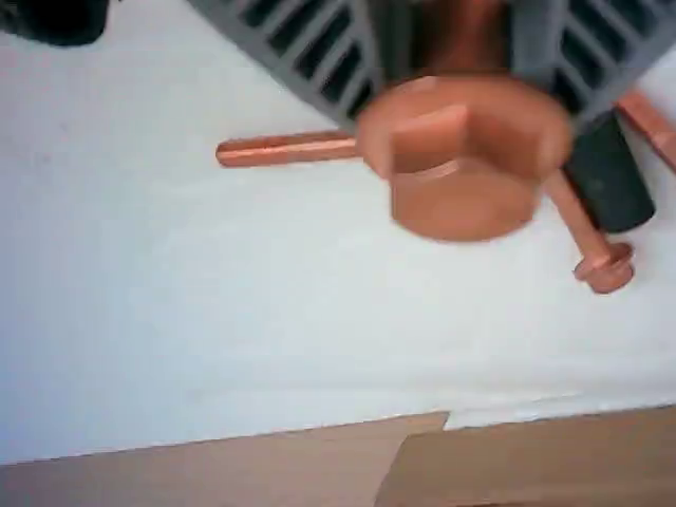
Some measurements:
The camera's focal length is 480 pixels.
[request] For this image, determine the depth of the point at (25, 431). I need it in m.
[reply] 0.26m.
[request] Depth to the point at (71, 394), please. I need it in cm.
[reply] 27cm.
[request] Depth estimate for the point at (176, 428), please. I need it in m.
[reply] 0.27m.
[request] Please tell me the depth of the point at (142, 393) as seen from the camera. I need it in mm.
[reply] 275mm.
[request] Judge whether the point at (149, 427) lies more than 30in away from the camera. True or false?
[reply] False.
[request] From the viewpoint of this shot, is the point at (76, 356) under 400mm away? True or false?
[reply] True.
